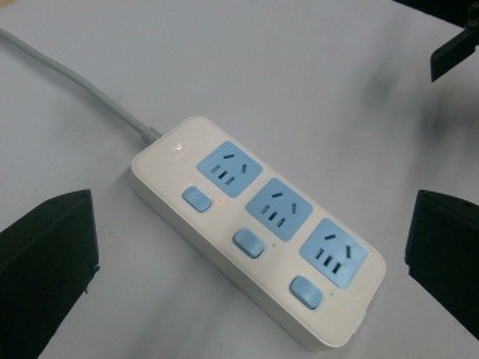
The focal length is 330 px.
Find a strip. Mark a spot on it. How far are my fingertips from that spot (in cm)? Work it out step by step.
Where the fingertips would meet: at (249, 201), depth ≈ 11.4 cm
Strip: at (264, 225), depth ≈ 20.1 cm
Forward = object depth - fingertip depth = 20.1 - 11.4 = 8.7 cm
Right of the fingertips ≈ 1.7 cm
Down from the fingertips ≈ 2.1 cm
Straight-line distance = sqrt(forward^2 + right^2 + down^2) = sqrt(8.7^2 + 1.7^2 + 2.1^2) = 9.1 cm
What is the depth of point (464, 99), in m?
0.346
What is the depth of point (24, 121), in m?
0.248
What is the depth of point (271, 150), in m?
0.270
